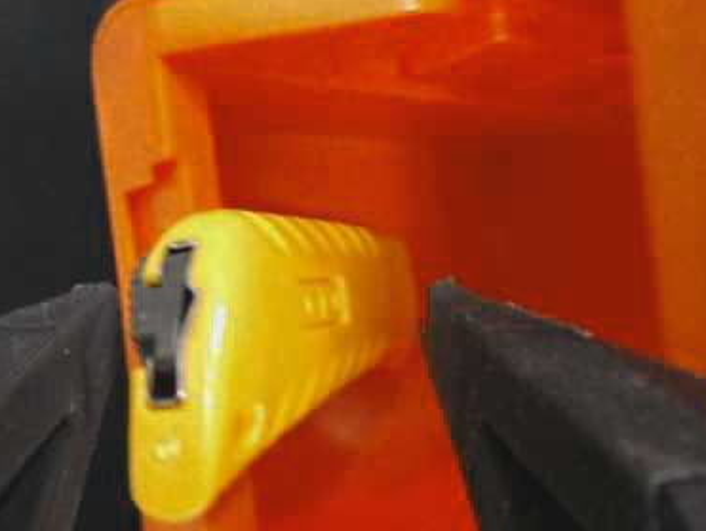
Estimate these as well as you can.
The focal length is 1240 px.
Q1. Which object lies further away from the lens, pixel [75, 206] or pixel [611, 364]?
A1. Pixel [75, 206]

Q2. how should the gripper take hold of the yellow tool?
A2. by its sides, clear of the slotted end

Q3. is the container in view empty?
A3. no

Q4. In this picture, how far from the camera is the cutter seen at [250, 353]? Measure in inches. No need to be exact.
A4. 6 inches

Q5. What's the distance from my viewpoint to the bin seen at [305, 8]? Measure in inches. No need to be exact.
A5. 7 inches

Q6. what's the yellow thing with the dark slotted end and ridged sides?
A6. looks like a box cutter

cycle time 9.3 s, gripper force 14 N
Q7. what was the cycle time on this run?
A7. The cycle time was 9.3 s.

